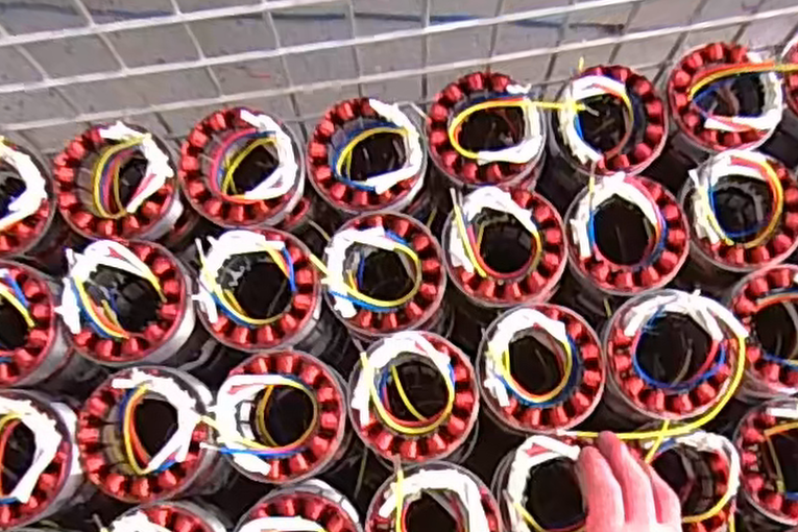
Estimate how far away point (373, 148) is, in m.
0.54
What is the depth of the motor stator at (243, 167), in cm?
55.0
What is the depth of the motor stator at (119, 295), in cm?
51.9
